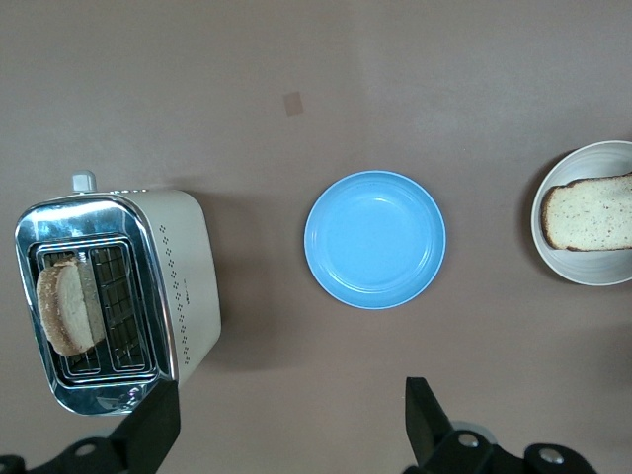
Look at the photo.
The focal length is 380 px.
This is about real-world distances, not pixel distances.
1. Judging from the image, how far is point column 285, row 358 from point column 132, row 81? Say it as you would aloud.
forty-seven centimetres
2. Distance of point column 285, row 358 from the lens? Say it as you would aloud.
sixty centimetres
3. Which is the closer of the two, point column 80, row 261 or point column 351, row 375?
point column 80, row 261
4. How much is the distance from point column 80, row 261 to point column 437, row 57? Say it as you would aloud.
fifty-one centimetres
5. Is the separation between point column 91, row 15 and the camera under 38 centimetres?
no
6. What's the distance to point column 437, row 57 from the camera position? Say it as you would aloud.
fifty-two centimetres
